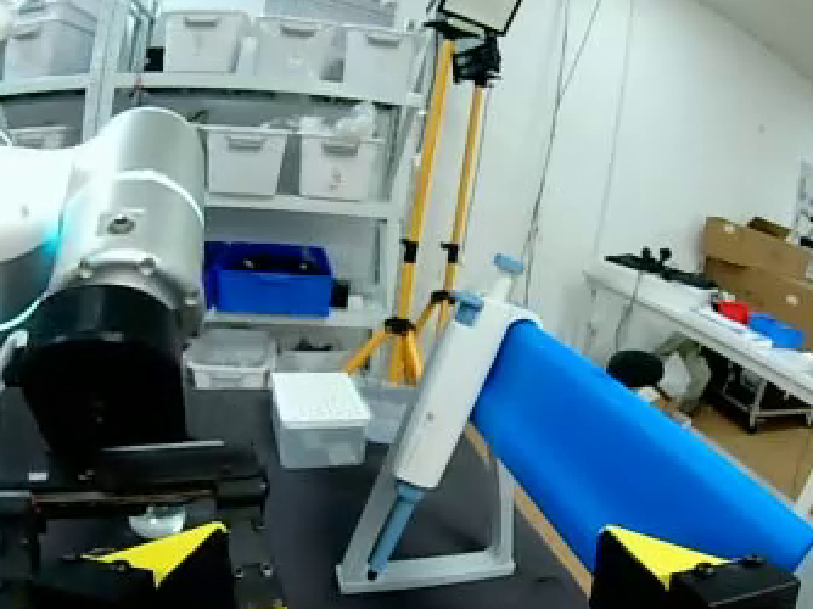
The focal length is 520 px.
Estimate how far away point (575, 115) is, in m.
2.447
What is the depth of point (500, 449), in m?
0.270
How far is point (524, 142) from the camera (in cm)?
242.5
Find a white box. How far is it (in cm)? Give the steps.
Location: (317, 405)
Opposite edges: (273, 421), (366, 421)
Apparent size = 366 − 273 = 93 px
Real size ≈ 10.5 cm
Distance = focal length × real size ÷ apparent size = 520 × 10.5 ÷ 93 = 58.7 cm
